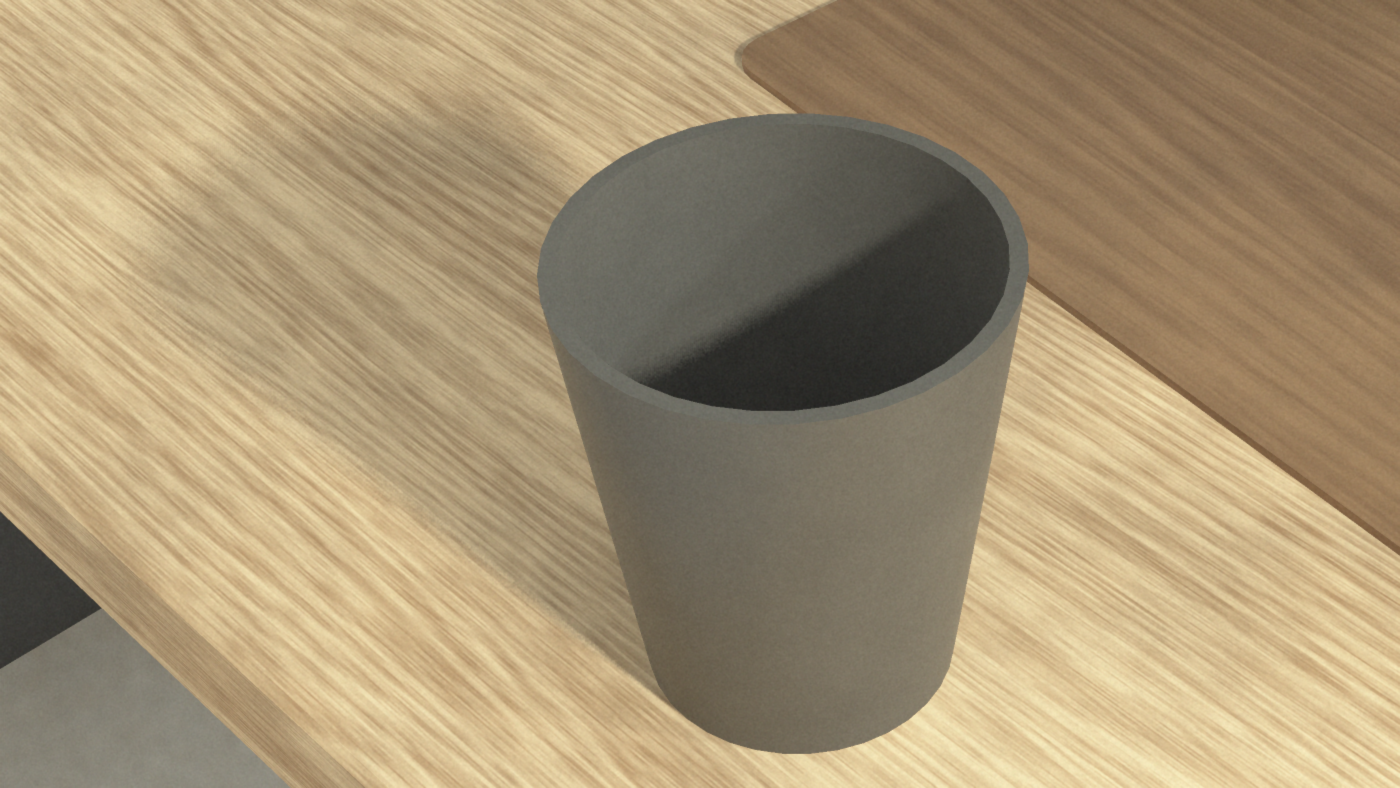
Of the pair pixel column 215, row 784 and the cup seen at column 789, row 307, the one farther out is pixel column 215, row 784.
Of the pair pixel column 1235, row 390 and pixel column 691, row 448, the one farther out is pixel column 1235, row 390.
Of the pair pixel column 872, row 178 and pixel column 1200, row 347, the one farther out is pixel column 1200, row 347.
Taking depth into account, pixel column 1053, row 566 and the cup seen at column 789, row 307 are 7.0 cm apart.
From the viewpoint of this photo, pixel column 135, row 352 is 58.9 cm away.
The range from the camera to pixel column 1053, row 566 is 52.9 cm.
Going straight from pixel column 135, row 352 to pixel column 691, row 448 covers 18.7 cm.
The segment joining pixel column 1235, row 390 and pixel column 1200, row 347 has a length of 1.4 cm.
